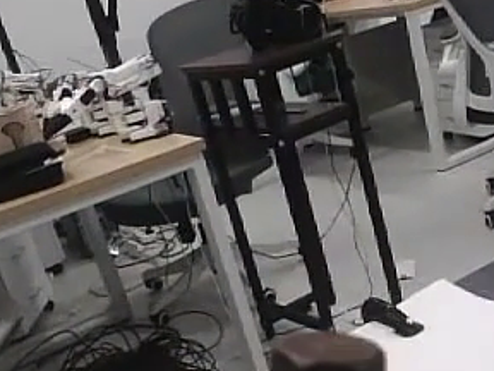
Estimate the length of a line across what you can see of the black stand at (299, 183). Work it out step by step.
Real size ≈ 70.1 cm
Endpoints: (261, 52), (334, 301)
Apparent size = √((334 - 261)² + (301 - 52)²) = 259 px
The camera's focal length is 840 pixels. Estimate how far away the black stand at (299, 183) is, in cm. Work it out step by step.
Depth = focal length × real size / apparent size = 840 × 70.1 / 259 = 227.4 cm
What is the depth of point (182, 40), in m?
2.847
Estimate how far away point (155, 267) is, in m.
3.251
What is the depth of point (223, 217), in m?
1.927
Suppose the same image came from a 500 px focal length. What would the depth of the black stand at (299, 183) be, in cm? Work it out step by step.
Depth = focal length × real size / apparent size = 500 × 70.1 / 259 = 135.3 cm
